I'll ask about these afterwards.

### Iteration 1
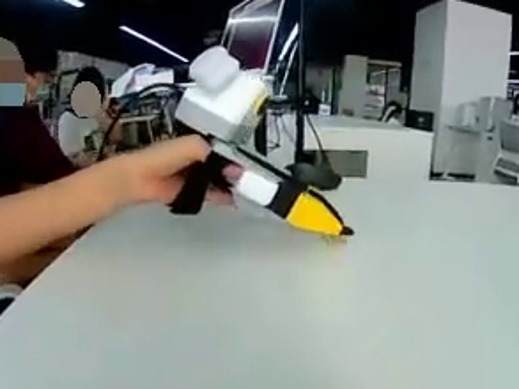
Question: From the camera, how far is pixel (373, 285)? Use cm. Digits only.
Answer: 25.2


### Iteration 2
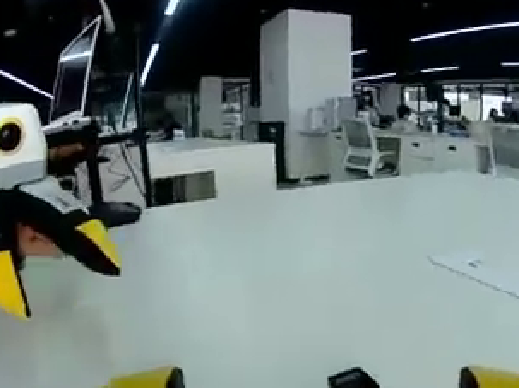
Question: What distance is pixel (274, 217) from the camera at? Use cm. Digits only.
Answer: 51.3

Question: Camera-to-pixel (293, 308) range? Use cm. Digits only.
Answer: 25.4

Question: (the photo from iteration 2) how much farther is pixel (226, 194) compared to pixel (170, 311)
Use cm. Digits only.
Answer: 191.2

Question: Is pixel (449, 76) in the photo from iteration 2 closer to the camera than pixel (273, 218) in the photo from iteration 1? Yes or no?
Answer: No

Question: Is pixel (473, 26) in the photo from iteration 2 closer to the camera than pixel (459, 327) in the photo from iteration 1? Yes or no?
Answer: No

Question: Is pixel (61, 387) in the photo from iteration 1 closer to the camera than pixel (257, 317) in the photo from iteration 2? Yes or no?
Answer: Yes

